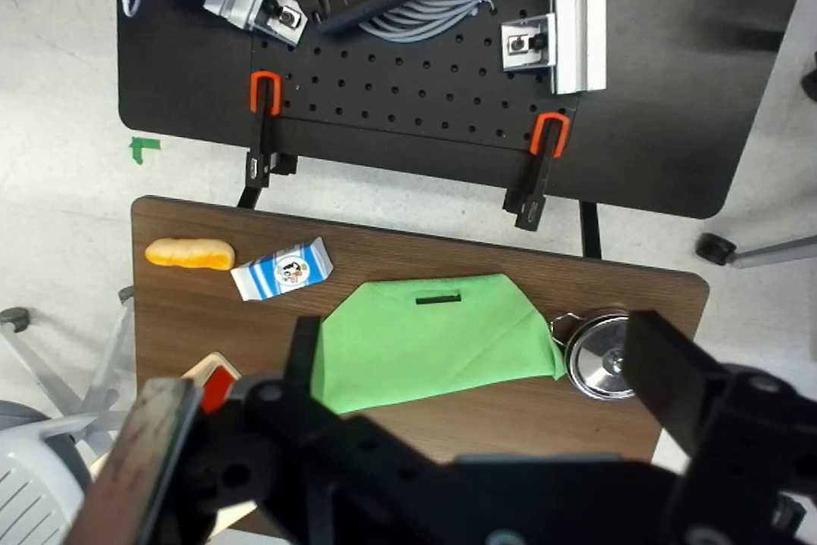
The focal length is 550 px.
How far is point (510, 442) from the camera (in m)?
0.667
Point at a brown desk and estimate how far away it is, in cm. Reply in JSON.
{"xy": [200, 314], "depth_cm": 66.6}
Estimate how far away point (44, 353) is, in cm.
156.0
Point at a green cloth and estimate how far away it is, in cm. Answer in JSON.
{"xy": [435, 337], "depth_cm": 63.1}
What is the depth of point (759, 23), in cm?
47.7
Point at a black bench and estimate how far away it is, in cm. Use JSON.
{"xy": [669, 136], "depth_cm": 51.5}
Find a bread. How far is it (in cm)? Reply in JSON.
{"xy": [191, 253], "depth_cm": 61.7}
